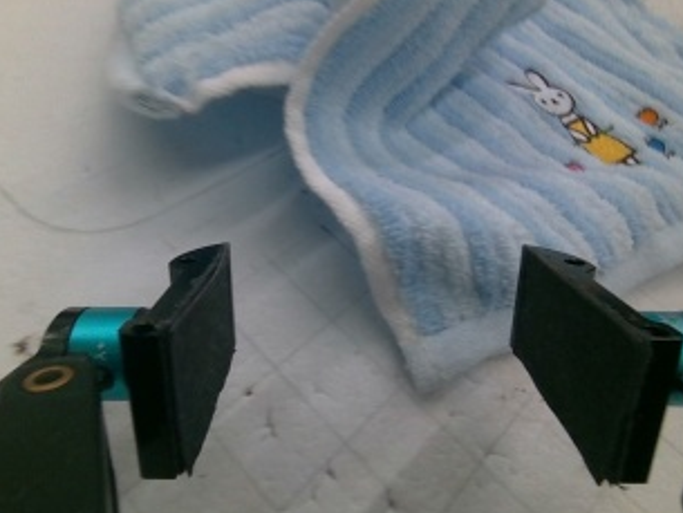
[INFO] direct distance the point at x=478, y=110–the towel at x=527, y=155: 2.7 centimetres
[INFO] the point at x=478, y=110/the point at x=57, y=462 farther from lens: The point at x=478, y=110
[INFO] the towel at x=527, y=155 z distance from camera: 18.2 centimetres
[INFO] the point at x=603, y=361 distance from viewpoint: 7.4 centimetres
